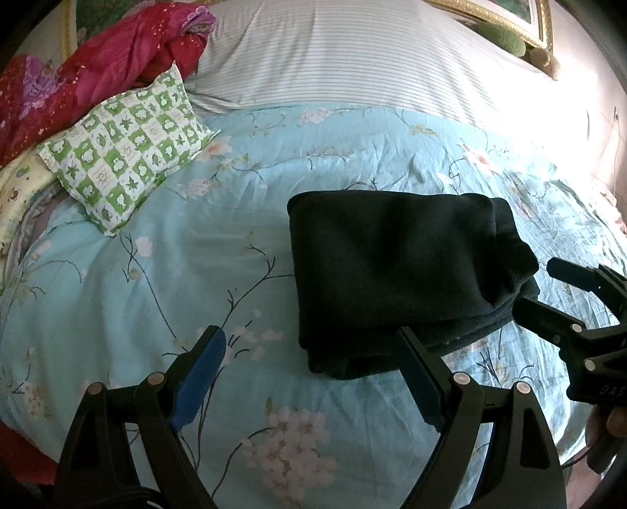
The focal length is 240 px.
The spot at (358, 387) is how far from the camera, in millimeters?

166 mm from the camera.

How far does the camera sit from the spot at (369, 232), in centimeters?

That's 19.2 cm.

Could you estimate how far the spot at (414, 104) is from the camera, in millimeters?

About 463 mm from the camera.

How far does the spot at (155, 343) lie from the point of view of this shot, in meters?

0.189 m or so.

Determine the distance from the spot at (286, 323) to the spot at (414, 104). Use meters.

~0.587 m

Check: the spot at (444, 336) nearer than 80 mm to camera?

no

